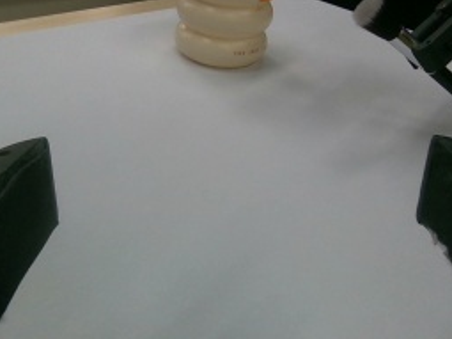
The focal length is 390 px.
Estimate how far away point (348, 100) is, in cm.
37.2
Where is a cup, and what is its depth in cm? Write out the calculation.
Location: (224, 6)
Edge pixels: (178, 9), (272, 12)
Apparent span = sqrt((272 - 178)**2 + (12 - 9)**2) = 94 px
Actual span ~ 9.3 cm
Depth = focal length * actual span / apparent span = 390 * 9.3 / 94 = 38.6 cm
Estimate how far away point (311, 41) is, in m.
0.497
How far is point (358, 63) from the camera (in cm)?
45.6
